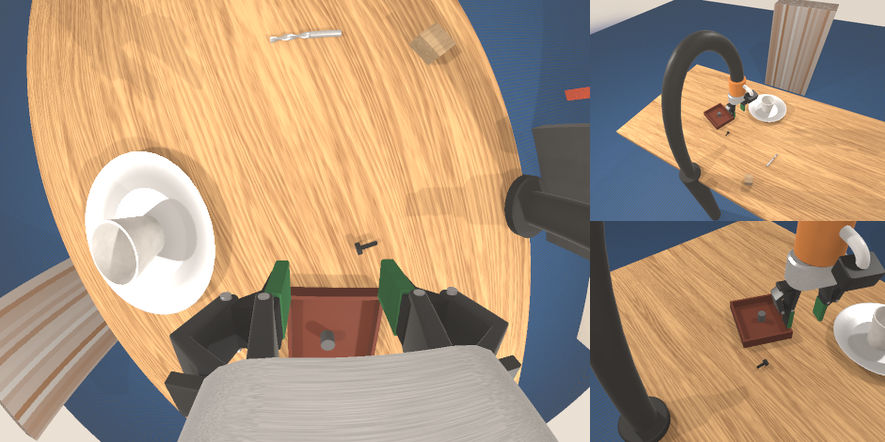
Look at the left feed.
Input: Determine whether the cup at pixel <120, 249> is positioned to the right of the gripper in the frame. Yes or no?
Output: no
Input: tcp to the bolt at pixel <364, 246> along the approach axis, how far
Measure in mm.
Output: Approximately 151 mm.
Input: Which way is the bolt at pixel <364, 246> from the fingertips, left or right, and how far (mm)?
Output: Just about 45 mm right.
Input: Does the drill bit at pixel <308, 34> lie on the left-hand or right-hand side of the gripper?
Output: Left!
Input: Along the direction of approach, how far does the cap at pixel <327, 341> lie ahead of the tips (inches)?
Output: Approximately 5.3 in.
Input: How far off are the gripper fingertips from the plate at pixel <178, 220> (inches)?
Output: It's 9.2 in.
